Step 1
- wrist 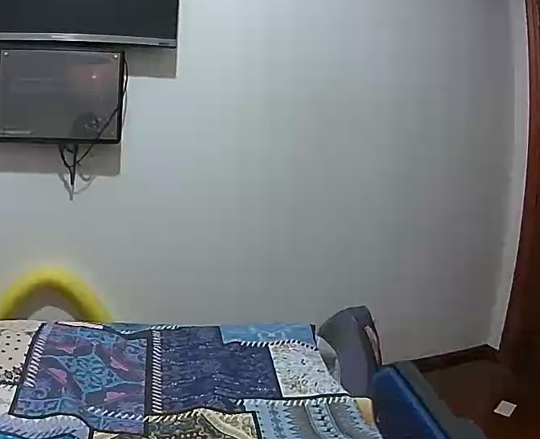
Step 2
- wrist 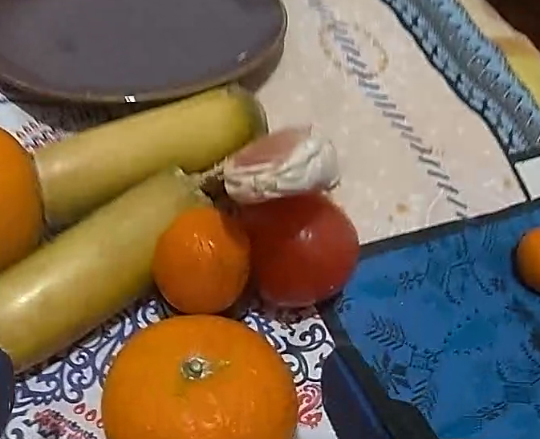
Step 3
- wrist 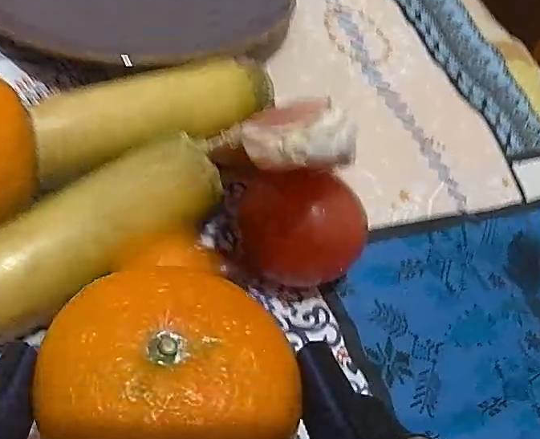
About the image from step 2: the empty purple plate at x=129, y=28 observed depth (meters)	0.3
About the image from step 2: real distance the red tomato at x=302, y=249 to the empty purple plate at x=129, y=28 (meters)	0.2
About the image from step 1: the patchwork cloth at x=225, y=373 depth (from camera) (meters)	0.8
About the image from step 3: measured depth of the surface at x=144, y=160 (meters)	0.2
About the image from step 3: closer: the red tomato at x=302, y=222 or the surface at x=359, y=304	red tomato at x=302, y=222
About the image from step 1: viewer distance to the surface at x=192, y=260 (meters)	1.7
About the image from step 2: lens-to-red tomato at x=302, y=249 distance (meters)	0.2
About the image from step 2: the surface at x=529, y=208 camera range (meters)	0.3
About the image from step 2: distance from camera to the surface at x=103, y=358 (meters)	0.2
